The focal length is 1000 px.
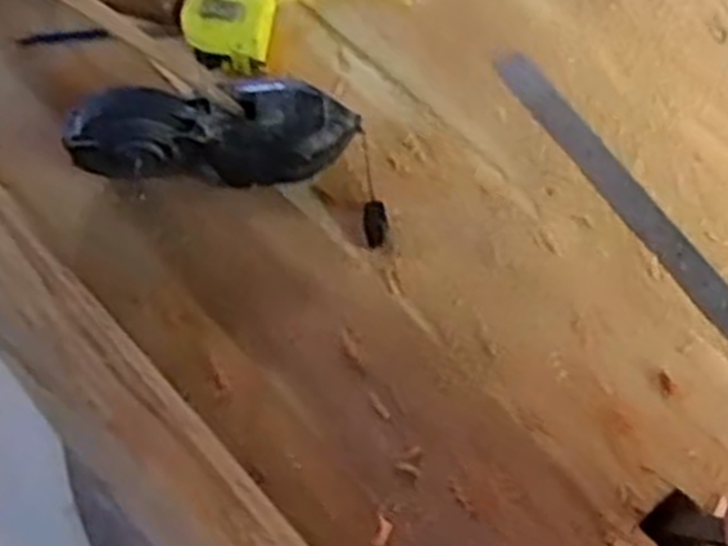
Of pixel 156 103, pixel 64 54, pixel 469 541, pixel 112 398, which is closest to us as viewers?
pixel 112 398

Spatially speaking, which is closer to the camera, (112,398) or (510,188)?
(112,398)

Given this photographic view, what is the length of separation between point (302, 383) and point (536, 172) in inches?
9.12

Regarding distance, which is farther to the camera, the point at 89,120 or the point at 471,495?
the point at 89,120

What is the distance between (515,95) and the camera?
761 mm

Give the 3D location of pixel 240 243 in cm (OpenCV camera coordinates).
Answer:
(-8.6, -2.1, 71.8)

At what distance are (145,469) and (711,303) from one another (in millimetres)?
399

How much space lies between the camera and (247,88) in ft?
2.383

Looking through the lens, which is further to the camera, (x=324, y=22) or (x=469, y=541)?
(x=324, y=22)

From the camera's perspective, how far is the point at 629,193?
719 mm

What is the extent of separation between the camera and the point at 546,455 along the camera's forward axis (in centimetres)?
64.0

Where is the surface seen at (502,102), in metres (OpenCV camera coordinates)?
(0.106, -0.130, 0.759)

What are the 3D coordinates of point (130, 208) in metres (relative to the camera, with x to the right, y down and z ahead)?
(-0.167, -0.046, 0.736)

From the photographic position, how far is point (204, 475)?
21.32 inches

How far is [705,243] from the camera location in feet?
2.299

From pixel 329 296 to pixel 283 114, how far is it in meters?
0.131

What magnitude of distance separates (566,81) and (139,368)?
1.275ft

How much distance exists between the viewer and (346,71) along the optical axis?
0.781 m

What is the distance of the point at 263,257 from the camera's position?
0.711 m

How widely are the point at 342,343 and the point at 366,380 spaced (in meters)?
0.031

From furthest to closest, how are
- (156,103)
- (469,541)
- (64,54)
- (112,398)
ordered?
(64,54) > (156,103) > (469,541) > (112,398)

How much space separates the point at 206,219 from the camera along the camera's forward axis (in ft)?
2.390

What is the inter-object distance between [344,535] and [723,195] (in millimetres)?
363
